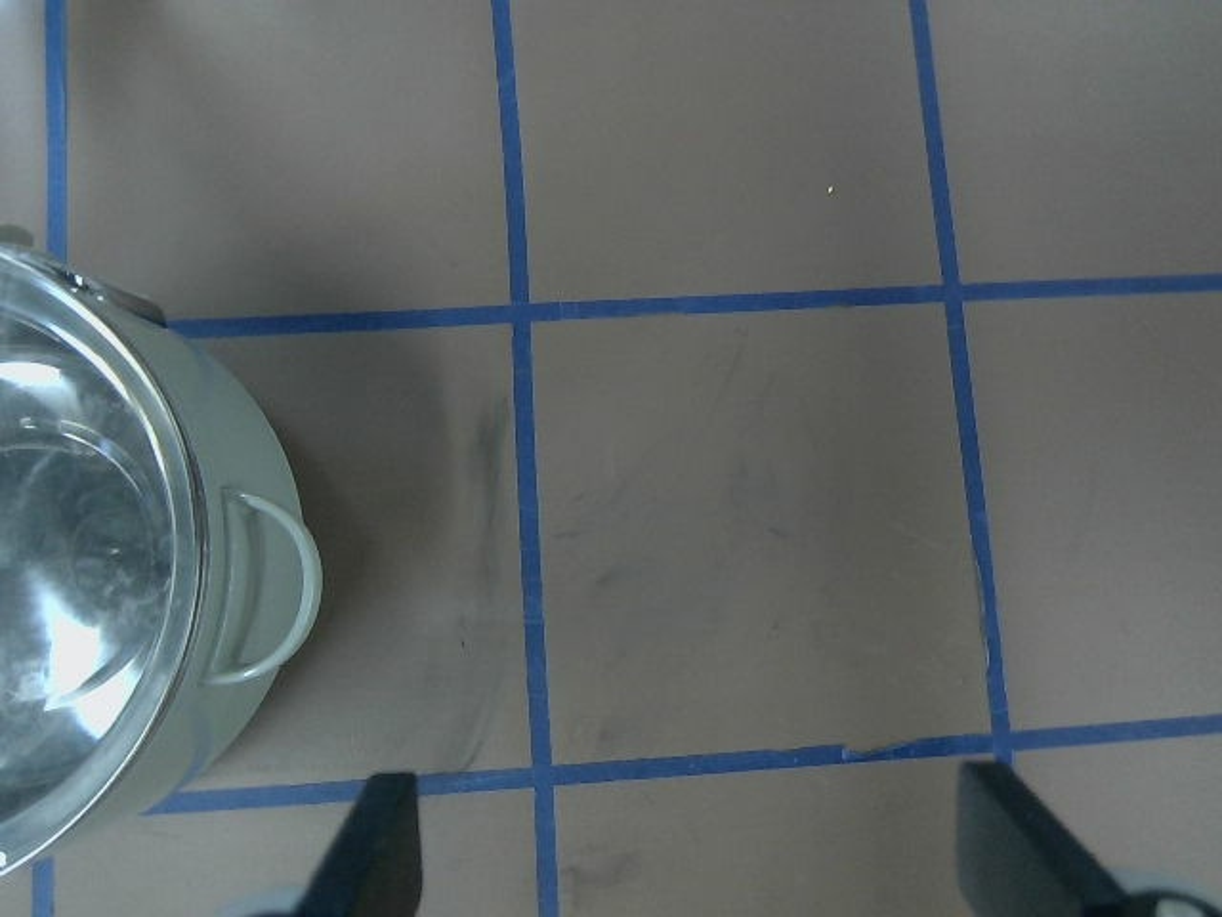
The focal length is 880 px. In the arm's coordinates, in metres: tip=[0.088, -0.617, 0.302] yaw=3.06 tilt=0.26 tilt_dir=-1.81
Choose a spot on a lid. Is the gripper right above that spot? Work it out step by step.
Lid: pixel (100, 539)
Spot straight below the gripper: (619, 670)
Gap right in the picture ≈ -0.235 m
Gap up in the picture ≈ 0.066 m
Picture right, in the arm's axes = (cos(yaw), sin(yaw)) = (cos(3.06), sin(3.06)) = (-0.997, 0.082)
Picture up, in the arm's axes = (-sin(yaw), cos(yaw)) = (-0.082, -0.997)
Move = gap right × picture right + gap up × picture up = -0.235 × (-0.997, 0.082) + 0.066 × (-0.082, -0.997) = (0.229, -0.085) m
Target = tip + move = (0.088, -0.617) + (0.229, -0.085) = (0.317, -0.702) m
Distance to move = √(0.229² + (-0.085)²) = 0.244 m
Lined up (within 0.02 m)? 0.244 ≥ 0.02, so no
